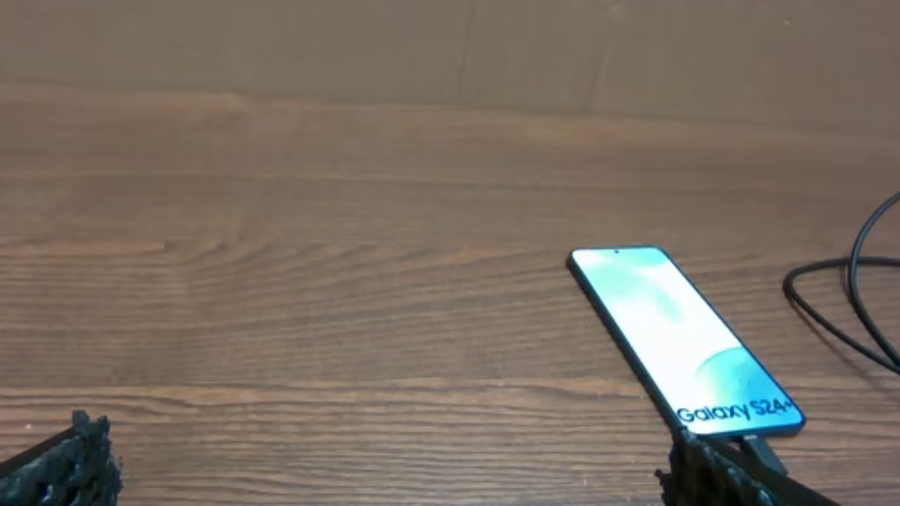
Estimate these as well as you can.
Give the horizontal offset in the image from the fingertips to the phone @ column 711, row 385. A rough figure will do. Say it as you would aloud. right: one hundred seventy-five millimetres
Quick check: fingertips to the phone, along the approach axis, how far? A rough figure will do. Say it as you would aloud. one hundred eighty-eight millimetres
